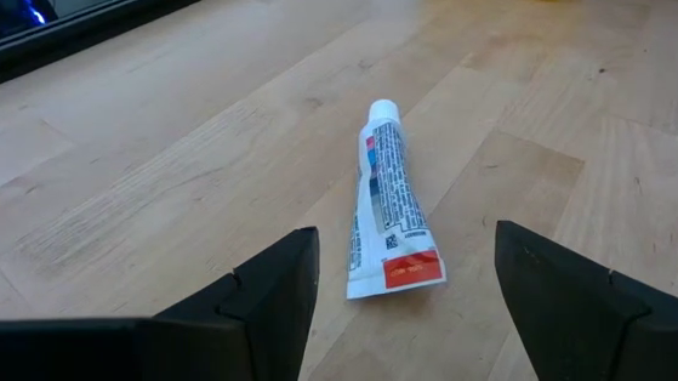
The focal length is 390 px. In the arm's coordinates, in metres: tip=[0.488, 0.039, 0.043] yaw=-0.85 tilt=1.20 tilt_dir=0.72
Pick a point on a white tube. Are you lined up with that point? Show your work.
White tube: pixel (388, 204)
Where the gripper would land if lowered vertically: (396, 314)
Error right in the picture ≈ -0.003 m
Error up in the picture ≈ 0.033 m
Picture right, in the arm's axes = (cos(yaw), sin(yaw)) = (cos(-0.85), sin(-0.85)) = (0.660, -0.751)
Picture up, in the arm's axes = (-sin(yaw), cos(yaw)) = (0.751, 0.660)
Move = error right × picture right + error up × picture up = -0.003 × (0.660, -0.751) + 0.033 × (0.751, 0.660) = (0.023, 0.024) m
Target = tip + move = (0.488, 0.039) + (0.023, 0.024) = (0.511, 0.063) m
Distance to move = √(0.023² + 0.024²) = 0.033 m
Lined up (within 0.02 m)? 0.033 ≥ 0.02, so no
